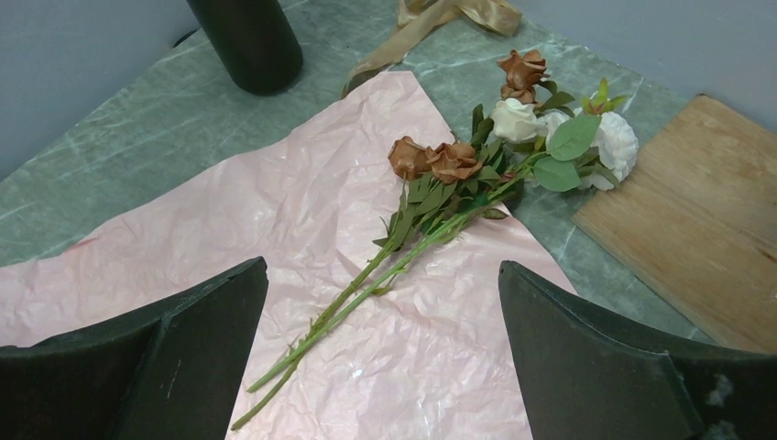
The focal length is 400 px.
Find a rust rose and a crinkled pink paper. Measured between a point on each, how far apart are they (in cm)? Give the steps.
Rust rose: pixel (454, 164), depth: about 36.6 cm
Crinkled pink paper: pixel (409, 375), depth: about 36.7 cm
Difference in the image plane: about 19.9 cm
Depth difference = 36.7 - 36.6 = 0.1 cm
Distance = sqrt(difference in the image plane^2 + depth difference^2) = sqrt(19.9^2 + 0.1^2) = 19.9 cm
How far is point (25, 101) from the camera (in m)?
0.500
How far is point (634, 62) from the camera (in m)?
0.473
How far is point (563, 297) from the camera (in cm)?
10.3
